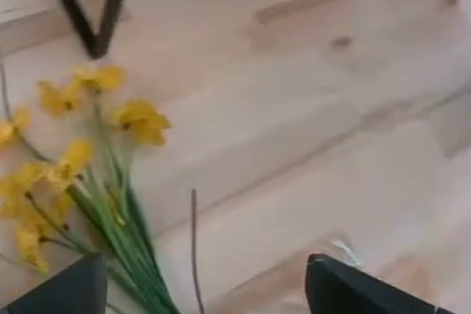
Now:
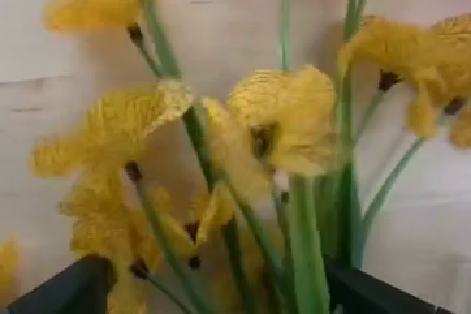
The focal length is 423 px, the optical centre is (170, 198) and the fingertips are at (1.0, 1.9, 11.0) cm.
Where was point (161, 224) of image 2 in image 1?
[46, 214]
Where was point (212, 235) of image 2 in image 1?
[69, 213]
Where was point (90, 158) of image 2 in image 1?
[8, 190]
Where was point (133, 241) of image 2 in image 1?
[32, 219]
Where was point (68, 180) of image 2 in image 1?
[0, 200]
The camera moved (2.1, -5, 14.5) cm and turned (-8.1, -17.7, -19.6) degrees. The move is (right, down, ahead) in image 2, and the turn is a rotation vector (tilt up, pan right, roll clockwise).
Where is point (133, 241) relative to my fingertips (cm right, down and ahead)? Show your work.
Match in image 1: (32, 219)
Lens distortion: small
Corrected for the turn = (32, 219) rotated by (8.1, 17.7, 19.6) degrees = (175, 136)
Shift in y = 136 - 241 = -105 px
Pixels from centre = 136 - 198 = -62 px
Depth = (focal length * move down - pixels from centre * move ahead) / shift = (423 * (-5) - (-62) * 14.5) / (-105) = (-2115 - (-899)) / (-105) = -1216 / (-105) = 11.6 cm
Right of the camera = (x - centre x) * depth / focal length = (133 - 170) * 11.6 / 423 = -1.0 cm
Down from the camera = (y - centre y) * depth / focal length = (241 - 198) * 11.6 / 423 = 1.2 cm
From the fingertips = (right, down, depth) - fingertips = (-1.0, 1.2, 11.6) - (1.0, 1.9, 11.0) = (-2.0, -0.7, 0.6) cm
Would closing now pinch that exact spot? maybe
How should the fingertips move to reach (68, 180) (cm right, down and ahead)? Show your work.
Match in image 1: (0, 200)
Lens distortion: small
Corrected for the turn = (0, 200) rotated by (8.1, 17.7, 19.6) degrees = (154, 110)
Shift in x = 154 - 68 = 86 px
Pixels from centre = 154 - 170 = -16 px
Depth = (focal length * move right - pixels from centre * move ahead) / shift = (423 * 2.1 - (-16) * 14.5) / 86 = (888.3 - (-232)) / 86 = 1120.3 / 86 = 13.0 cm
Right of the camera = (x - centre x) * depth / focal length = (68 - 170) * 13.0 / 423 = -3.1 cm
Down from the camera = (y - centre y) * depth / focal length = (180 - 198) * 13.0 / 423 = -0.6 cm
From the fingertips = (right, down, depth) - fingertips = (-3.1, -0.6, 13.0) - (1.0, 1.9, 11.0) = (-4.1, -2.5, 2.0) cm
Would closing now pinch that exact spot? no
